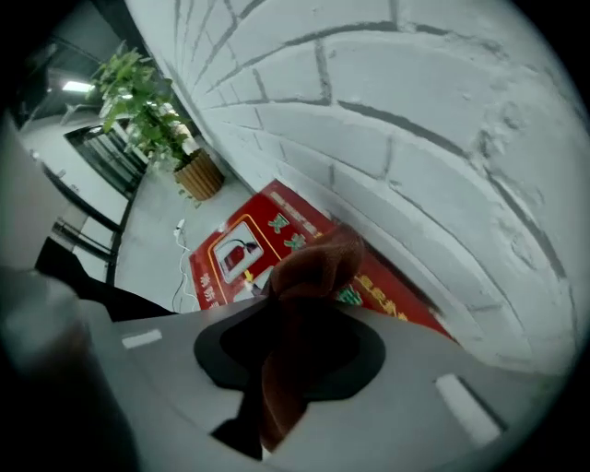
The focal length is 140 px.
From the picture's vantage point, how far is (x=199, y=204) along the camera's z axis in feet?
4.33

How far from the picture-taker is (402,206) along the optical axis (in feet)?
0.46

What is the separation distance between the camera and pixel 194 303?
86.9cm

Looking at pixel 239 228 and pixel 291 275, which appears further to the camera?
pixel 239 228

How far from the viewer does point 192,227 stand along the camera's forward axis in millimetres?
1222

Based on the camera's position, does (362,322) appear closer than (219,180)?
Yes

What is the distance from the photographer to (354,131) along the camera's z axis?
0.12 meters

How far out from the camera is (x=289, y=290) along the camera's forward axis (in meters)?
0.09

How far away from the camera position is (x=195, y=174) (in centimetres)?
106.5

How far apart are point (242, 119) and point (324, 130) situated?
31.3cm

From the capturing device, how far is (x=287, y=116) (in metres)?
0.18

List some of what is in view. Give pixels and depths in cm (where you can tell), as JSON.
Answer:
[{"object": "white panel", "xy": [237, 251]}, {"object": "cloth", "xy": [309, 277], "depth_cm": 9.7}]

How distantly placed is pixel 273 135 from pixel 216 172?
1269 mm

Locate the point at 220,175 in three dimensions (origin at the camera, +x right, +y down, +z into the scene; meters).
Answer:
(-0.771, -0.611, 1.289)

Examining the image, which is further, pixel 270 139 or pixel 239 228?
pixel 270 139

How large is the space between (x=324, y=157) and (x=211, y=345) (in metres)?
0.24

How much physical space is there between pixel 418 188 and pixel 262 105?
0.29 metres

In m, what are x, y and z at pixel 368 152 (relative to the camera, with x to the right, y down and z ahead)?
(0.080, -0.090, 0.130)
